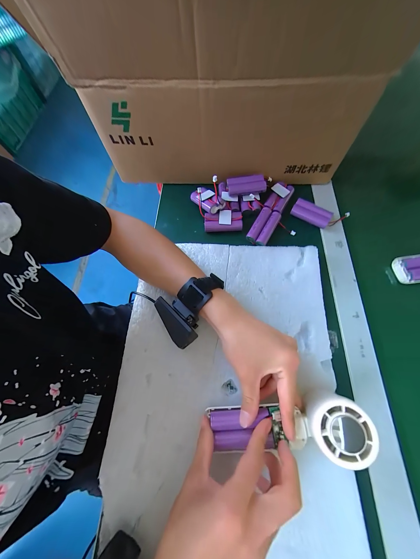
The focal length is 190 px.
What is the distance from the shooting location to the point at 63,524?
2.617 feet

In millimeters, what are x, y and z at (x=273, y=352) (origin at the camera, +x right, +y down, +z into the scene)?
(66, 76, 199)

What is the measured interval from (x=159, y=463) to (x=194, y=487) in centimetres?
6.4

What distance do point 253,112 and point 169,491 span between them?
1.635ft

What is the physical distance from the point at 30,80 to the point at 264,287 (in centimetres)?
249.7

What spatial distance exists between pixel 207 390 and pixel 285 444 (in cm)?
9.8

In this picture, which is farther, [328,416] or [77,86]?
[77,86]

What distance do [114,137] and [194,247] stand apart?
213 millimetres

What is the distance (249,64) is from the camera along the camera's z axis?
19.2 cm

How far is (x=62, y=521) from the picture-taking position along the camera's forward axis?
2.638 ft

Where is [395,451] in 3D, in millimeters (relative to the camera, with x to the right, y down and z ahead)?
(218, 202, 226)

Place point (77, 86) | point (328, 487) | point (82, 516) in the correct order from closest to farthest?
point (328, 487), point (77, 86), point (82, 516)

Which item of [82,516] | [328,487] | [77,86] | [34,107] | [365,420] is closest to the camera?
[365,420]

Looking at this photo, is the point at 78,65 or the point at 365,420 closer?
the point at 365,420

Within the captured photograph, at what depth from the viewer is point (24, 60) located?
1.46m

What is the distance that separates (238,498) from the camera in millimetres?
153

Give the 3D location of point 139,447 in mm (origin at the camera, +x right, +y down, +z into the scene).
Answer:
(-81, 195, 223)

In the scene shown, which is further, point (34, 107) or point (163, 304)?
point (34, 107)

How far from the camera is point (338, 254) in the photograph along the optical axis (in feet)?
1.07

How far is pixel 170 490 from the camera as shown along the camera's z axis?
8.17 inches

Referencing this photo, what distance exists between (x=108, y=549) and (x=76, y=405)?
0.14 meters

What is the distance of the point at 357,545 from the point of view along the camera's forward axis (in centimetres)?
19.2

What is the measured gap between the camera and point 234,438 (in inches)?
8.41
